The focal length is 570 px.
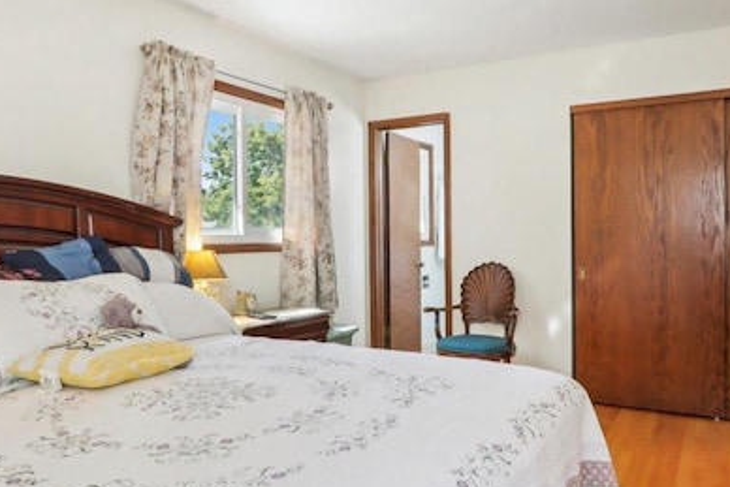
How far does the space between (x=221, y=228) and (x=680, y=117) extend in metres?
3.08

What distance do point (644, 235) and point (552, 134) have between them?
3.21ft

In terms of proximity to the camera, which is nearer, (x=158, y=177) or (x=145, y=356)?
(x=145, y=356)

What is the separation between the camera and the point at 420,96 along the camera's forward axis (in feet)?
15.2

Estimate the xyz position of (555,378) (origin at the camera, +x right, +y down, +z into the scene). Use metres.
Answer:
(0.62, 0.44, 1.81)

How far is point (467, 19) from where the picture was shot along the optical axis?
342cm

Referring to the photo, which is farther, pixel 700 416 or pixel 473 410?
pixel 700 416

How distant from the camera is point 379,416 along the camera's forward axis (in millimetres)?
1407

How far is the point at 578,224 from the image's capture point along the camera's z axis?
3968 millimetres

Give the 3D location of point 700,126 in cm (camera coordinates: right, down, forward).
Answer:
(219, -76, 354)

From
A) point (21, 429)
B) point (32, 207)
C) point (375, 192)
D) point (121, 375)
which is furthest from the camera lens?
point (375, 192)

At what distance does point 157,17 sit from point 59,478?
274 centimetres

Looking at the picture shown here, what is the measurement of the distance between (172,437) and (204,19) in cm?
285

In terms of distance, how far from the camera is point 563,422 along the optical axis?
161cm

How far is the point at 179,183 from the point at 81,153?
1.65ft

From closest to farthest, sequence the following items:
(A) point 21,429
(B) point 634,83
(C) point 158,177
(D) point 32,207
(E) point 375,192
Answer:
(A) point 21,429, (D) point 32,207, (C) point 158,177, (B) point 634,83, (E) point 375,192

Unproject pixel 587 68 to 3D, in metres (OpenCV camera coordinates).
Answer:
(1.59, -1.25, 3.92)

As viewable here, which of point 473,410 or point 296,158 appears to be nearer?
point 473,410

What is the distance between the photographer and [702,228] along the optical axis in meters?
3.54

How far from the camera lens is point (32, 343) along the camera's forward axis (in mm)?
1826

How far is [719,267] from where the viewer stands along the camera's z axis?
11.5 ft

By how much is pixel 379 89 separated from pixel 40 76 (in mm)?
2709

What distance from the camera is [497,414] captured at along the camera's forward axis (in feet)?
4.77
